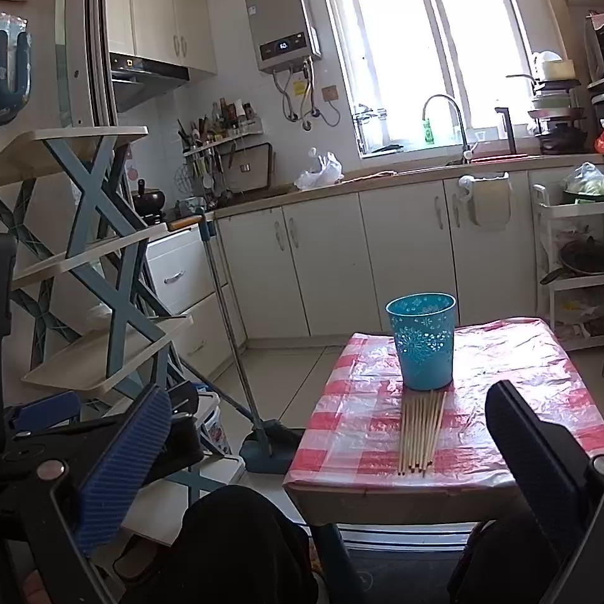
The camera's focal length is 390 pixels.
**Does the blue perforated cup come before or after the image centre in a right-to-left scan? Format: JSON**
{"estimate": "before"}

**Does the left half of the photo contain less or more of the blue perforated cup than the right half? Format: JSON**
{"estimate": "less"}

